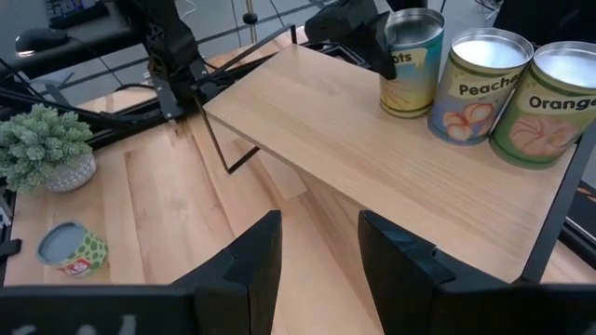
Q1. Is the orange can at (550, 105) to the left of the parallel jaws? Yes or no?
A1. no

Q2. which direction does the peach can at (475, 86) have to move sideways to be centered in the pic?
A2. left

Q3. To place the yellow-sided can at (411, 63) at the orange can at (550, 105), which direction across the image would it travel, left or right?
A3. right

Q4. Should the gripper move down or up in the image to line up with the peach can at (475, 86)?
A4. up

Q5. Would the fingertips undershoot the yellow-sided can at (411, 63) if the gripper advanced 50 cm? Yes or no?
A5. no

Q6. For the gripper to avoid the orange can at (550, 105), is the correct image-space direction down or up?
A6. down

